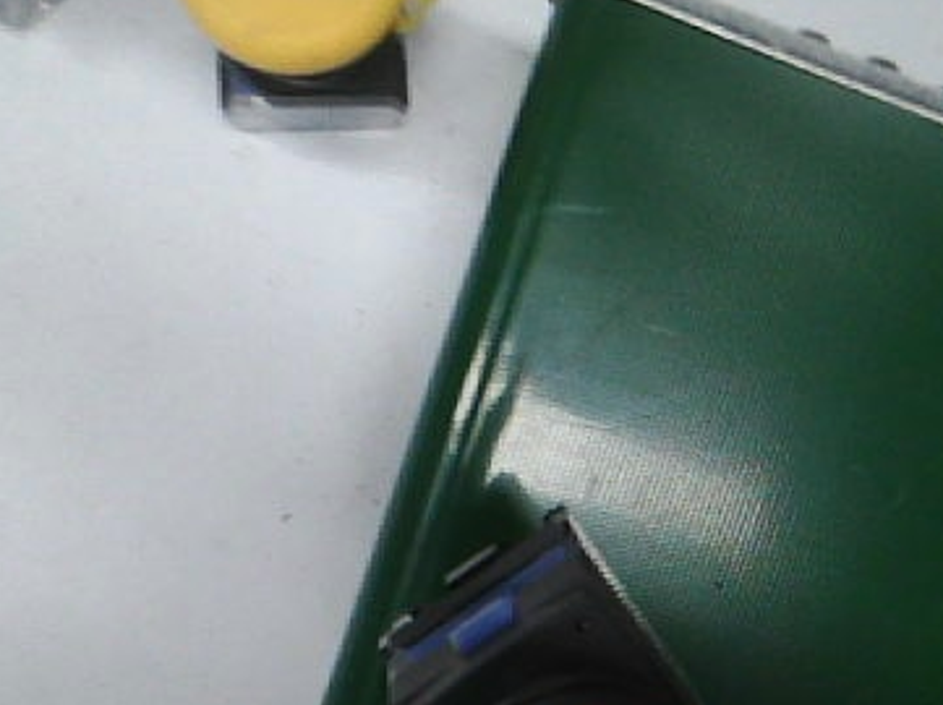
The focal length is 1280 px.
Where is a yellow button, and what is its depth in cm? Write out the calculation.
Pixel: (296, 27)
Endpoints: (199, 26), (395, 26)
Size in pixels = 395 - 199 = 196 px
True size ≈ 3.0 cm
Distance from the camera = focal length × true size / size in pixels = 1280 × 3.0 / 196 = 19.6 cm
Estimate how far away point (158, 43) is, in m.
0.269
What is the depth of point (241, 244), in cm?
27.5
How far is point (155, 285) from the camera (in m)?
0.273
